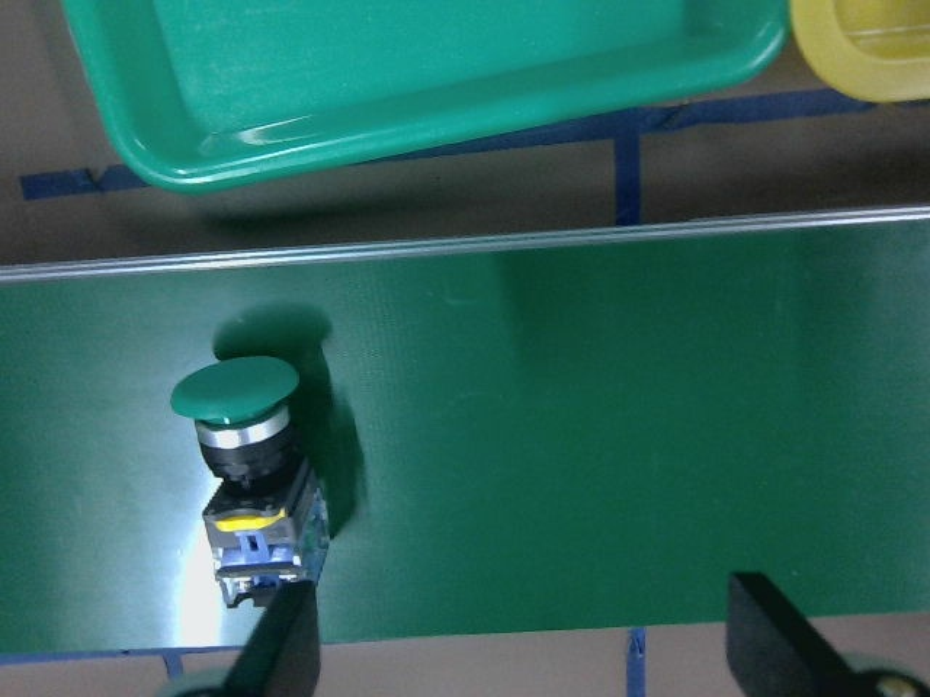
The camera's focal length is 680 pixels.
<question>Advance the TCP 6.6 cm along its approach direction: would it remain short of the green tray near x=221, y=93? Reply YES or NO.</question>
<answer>YES</answer>
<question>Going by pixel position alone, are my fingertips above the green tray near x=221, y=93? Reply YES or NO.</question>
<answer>NO</answer>
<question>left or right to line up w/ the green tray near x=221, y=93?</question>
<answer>left</answer>
